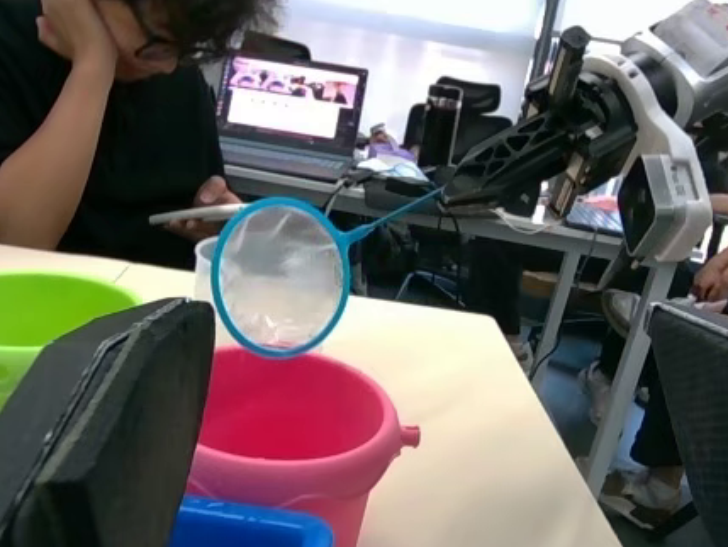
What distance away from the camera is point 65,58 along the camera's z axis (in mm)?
943

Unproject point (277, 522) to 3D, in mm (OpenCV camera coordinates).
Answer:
(-30, 87, 232)

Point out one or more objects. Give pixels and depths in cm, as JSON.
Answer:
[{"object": "person", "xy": [56, 99], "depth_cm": 89.7}]

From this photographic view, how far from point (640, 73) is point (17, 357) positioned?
0.34 meters

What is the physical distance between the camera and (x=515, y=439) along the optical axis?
510 millimetres

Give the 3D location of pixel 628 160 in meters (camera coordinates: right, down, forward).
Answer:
(0.143, -0.062, 0.353)

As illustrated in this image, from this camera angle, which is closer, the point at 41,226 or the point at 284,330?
the point at 284,330

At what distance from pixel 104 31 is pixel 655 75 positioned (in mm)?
750

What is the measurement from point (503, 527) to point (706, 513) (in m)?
0.35

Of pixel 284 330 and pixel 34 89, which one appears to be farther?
pixel 34 89

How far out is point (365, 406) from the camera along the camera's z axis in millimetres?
334

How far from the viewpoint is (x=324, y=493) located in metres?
0.27

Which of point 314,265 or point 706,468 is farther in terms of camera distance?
point 314,265

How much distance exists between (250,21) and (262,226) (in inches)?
25.85

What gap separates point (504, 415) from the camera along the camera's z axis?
549mm

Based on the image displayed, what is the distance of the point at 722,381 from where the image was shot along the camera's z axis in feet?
0.26

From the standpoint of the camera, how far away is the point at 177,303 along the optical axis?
0.09 meters

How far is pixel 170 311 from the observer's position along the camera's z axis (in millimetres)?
86
